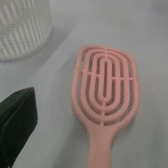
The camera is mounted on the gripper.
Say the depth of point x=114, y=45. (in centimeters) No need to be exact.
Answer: around 25 cm
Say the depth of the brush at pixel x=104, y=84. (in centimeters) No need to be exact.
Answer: around 17 cm
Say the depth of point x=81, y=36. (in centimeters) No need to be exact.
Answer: around 26 cm
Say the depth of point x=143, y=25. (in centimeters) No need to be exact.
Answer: around 29 cm
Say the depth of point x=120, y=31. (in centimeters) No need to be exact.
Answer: around 27 cm
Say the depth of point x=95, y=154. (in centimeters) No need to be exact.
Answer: around 14 cm
